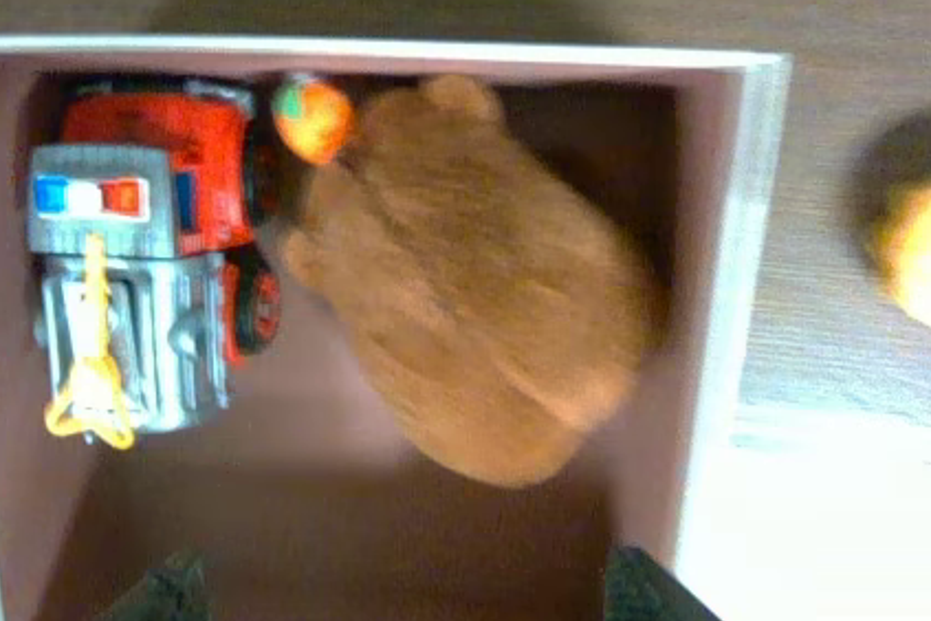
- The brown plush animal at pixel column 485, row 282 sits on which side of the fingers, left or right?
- Right.
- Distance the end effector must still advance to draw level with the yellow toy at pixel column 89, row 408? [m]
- 0.097 m.
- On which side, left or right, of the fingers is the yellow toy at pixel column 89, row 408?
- Left.
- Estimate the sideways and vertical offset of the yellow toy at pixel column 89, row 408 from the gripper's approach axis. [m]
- 0.083 m to the left, then 0.031 m down.
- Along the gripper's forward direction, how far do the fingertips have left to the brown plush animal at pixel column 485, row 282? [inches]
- 3.5 in.
